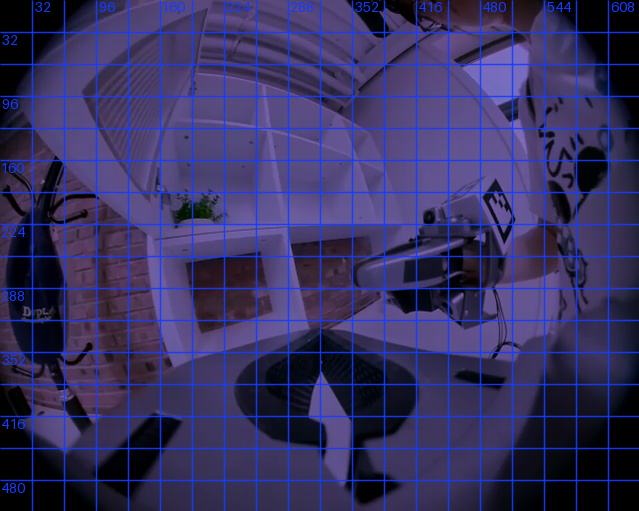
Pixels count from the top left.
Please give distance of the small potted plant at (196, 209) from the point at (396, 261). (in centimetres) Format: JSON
{"answer_cm": 50.2}
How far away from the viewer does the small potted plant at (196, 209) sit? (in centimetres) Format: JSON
{"answer_cm": 35.7}
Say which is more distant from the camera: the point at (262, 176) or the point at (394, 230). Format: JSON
{"answer": "point at (394, 230)"}
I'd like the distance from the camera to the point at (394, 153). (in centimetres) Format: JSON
{"answer_cm": 97.4}
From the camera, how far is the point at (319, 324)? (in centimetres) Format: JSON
{"answer_cm": 70.5}
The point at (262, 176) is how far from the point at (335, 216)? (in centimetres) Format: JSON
{"answer_cm": 42.6}
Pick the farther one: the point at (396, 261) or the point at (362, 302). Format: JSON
{"answer": "point at (362, 302)"}
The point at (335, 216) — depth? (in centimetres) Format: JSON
{"answer_cm": 75.6}
